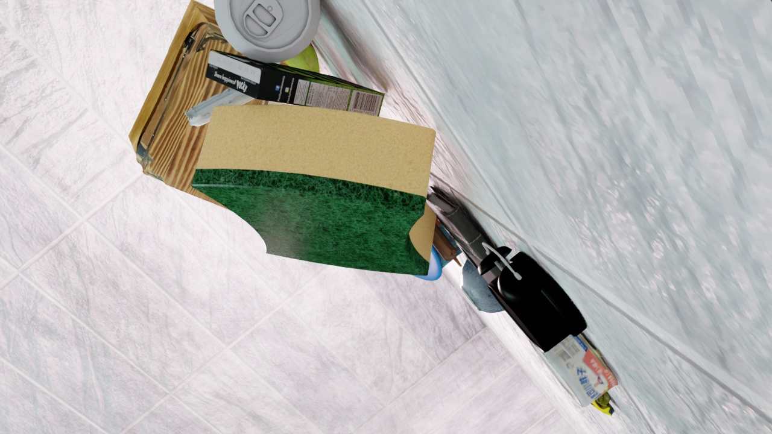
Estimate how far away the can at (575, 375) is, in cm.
55.4
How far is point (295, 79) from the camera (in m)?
0.507
